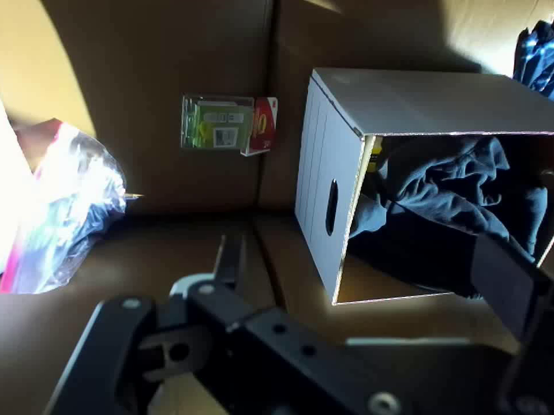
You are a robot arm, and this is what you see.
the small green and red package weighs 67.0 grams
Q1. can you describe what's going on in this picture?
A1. a white box with a handle hole lies on its side on a brown surface, with dark cloth inside it. there's a small green and red package near it and a clear plastic bag over on the left. parts of a black gripper show along the bottom, and the lighting is a mix of bright patches and deep shadow.

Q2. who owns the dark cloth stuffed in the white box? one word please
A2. unknown

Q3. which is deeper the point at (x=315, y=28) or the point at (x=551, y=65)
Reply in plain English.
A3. The point at (x=551, y=65) sits farther back.

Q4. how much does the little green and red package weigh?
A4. it weighs 67.0 grams.

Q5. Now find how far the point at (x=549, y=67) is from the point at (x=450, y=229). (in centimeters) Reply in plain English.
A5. roughly 43.8 cm

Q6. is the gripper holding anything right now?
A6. no, it doesn't look like it's holding anything.

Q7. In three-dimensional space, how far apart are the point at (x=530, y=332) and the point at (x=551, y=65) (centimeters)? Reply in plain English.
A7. Estimated: 95.7 cm.

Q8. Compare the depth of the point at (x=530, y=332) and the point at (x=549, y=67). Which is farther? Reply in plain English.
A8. The point at (x=549, y=67) is further.

